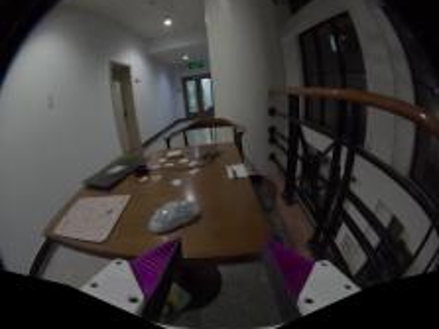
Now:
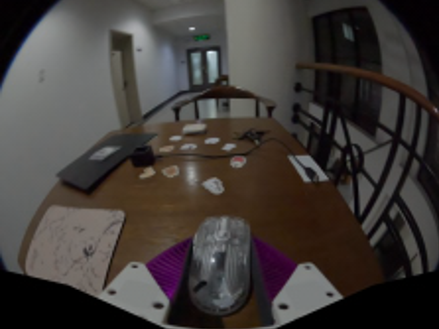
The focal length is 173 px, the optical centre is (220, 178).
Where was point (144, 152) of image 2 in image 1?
[142, 168]
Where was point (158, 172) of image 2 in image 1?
[149, 178]
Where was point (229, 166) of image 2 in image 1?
[188, 173]
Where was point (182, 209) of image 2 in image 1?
[158, 192]
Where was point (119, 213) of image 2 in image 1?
[127, 196]
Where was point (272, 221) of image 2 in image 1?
[199, 195]
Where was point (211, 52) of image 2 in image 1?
[205, 79]
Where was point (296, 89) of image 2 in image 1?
[270, 114]
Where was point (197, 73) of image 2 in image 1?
[193, 101]
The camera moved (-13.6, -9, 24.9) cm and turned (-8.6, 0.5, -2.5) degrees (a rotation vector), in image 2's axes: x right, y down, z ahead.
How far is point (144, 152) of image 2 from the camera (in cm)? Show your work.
Match in image 1: (142, 168)
Lens distortion: too large to triangulate
Depth ≈ 36.3 cm
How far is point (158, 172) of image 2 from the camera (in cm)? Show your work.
Match in image 1: (149, 178)
Lens distortion: too large to triangulate
Depth ≈ 34.8 cm
